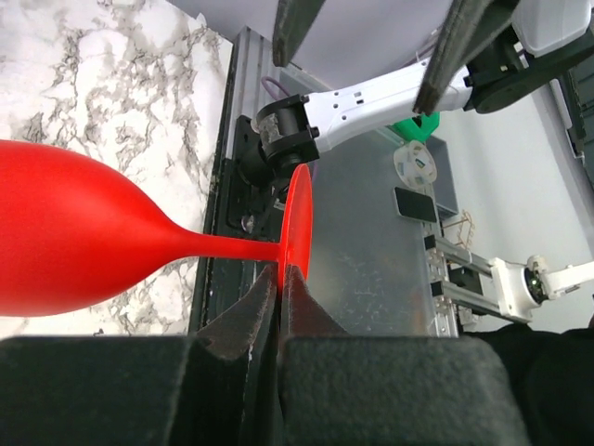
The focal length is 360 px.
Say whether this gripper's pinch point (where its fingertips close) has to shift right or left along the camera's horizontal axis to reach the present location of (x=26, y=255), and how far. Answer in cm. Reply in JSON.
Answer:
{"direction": "left", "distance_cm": 9.4}

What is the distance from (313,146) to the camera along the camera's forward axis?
446mm

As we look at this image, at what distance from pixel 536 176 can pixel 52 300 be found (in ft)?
8.31

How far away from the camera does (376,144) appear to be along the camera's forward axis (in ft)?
2.78

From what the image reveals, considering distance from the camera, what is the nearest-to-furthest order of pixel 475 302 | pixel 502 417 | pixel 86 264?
1. pixel 502 417
2. pixel 86 264
3. pixel 475 302

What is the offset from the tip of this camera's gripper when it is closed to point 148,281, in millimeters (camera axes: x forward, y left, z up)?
(263, 165, -42)

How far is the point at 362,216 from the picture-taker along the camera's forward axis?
0.71m

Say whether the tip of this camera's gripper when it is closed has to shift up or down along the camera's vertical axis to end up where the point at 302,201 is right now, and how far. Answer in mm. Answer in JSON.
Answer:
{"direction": "up", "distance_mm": 31}

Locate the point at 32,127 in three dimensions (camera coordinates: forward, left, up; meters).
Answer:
(0.387, 0.288, 0.107)

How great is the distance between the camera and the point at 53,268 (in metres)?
0.14

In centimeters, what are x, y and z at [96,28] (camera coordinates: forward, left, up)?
(47.8, 27.1, 26.5)

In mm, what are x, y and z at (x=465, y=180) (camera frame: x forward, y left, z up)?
(2521, -1151, 326)

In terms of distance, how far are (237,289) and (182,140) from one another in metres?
0.22

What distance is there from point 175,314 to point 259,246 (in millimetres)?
305

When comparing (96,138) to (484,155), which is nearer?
(96,138)

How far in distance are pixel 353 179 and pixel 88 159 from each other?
24.09 inches

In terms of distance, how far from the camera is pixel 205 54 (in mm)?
594

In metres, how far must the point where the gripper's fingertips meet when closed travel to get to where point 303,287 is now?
0.03

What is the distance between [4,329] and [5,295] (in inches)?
9.52

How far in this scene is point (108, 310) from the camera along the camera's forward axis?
1.228 feet

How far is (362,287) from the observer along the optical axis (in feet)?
2.11

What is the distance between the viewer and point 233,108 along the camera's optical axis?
589 millimetres

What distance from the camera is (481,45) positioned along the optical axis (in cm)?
15.0

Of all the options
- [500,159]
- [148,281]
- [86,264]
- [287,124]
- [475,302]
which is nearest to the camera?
[86,264]

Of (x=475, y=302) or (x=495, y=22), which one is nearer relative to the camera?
(x=495, y=22)

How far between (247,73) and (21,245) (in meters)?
0.58

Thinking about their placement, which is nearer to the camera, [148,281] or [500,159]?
[148,281]
